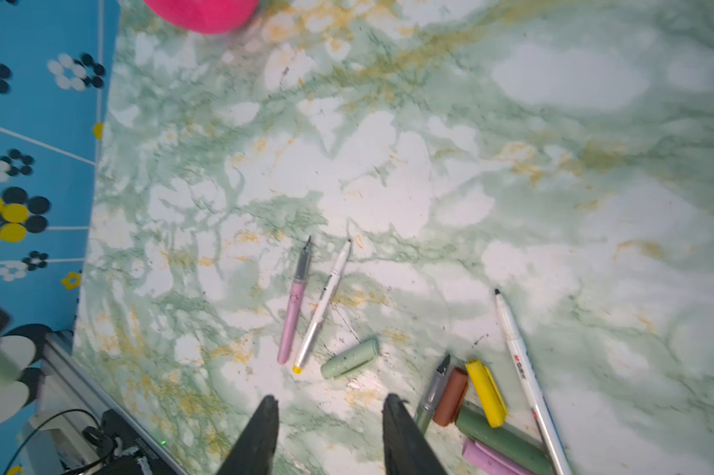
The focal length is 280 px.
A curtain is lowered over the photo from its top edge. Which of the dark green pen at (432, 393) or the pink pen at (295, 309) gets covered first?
The pink pen

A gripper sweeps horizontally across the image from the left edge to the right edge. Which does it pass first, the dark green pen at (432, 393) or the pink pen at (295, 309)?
The pink pen

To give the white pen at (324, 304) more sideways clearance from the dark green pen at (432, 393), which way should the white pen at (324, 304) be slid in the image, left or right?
Left

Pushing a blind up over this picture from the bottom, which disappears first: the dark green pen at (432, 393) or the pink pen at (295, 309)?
The dark green pen

